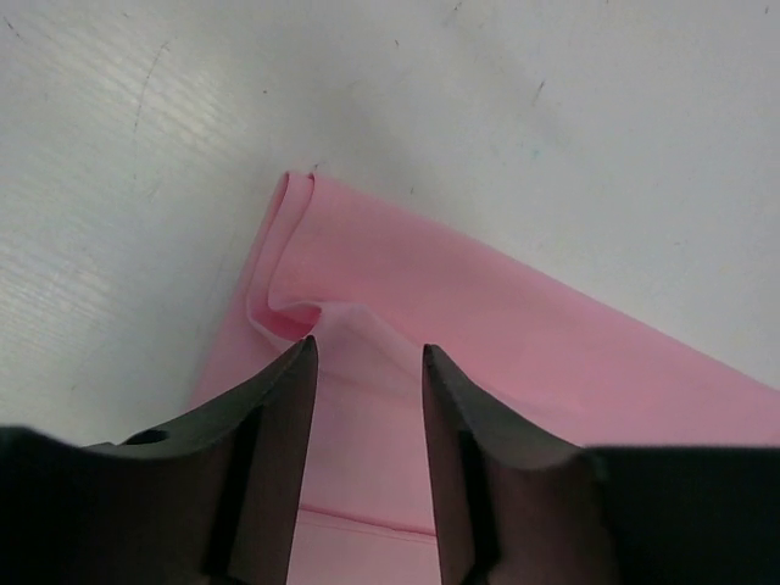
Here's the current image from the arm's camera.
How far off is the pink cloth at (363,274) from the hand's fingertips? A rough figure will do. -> 96 mm
